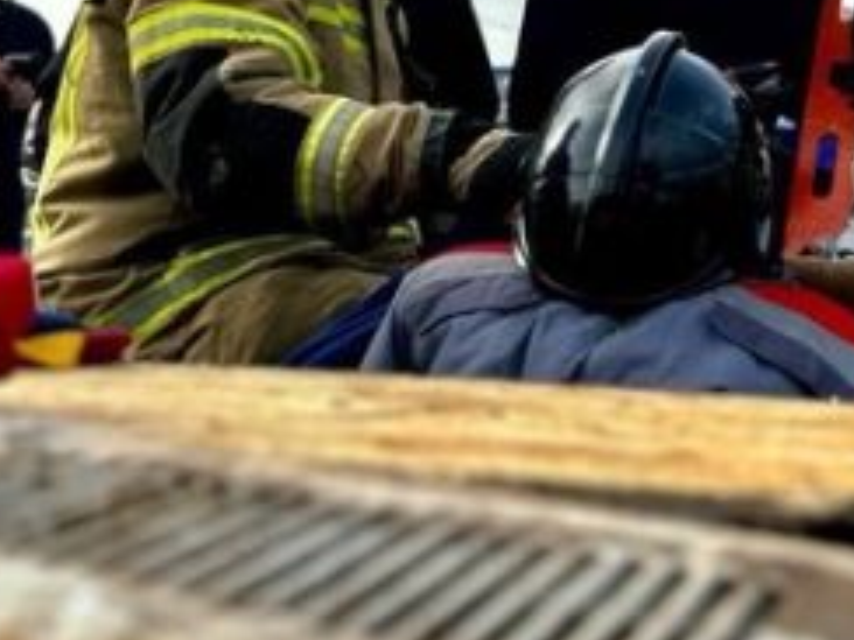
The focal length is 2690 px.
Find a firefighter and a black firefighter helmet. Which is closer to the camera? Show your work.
Firefighter: at (264, 40), depth: about 313.0 cm
Black firefighter helmet: at (645, 183), depth: about 270.9 cm
Comparison: 270.9 < 313.0
Closer to the camera: black firefighter helmet
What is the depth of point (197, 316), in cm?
318.7
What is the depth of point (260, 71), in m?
3.094
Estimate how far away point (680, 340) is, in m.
2.623
